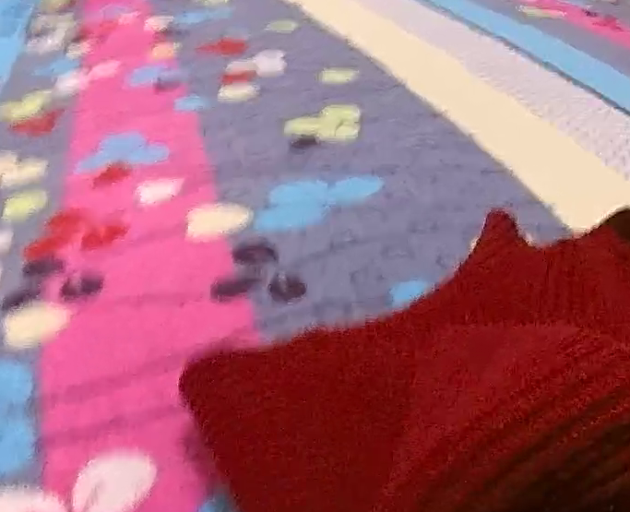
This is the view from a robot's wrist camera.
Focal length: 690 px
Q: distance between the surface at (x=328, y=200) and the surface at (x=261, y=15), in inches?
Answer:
23.1 in
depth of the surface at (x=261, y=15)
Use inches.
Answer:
37.2 in
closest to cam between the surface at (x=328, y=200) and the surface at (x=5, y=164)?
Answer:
The surface at (x=328, y=200)
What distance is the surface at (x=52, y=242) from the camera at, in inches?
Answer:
16.9 in
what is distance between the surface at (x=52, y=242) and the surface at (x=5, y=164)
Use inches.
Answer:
6.5 in
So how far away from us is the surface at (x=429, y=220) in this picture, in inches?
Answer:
17.0 in
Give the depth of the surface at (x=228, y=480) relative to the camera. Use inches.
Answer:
9.2 in
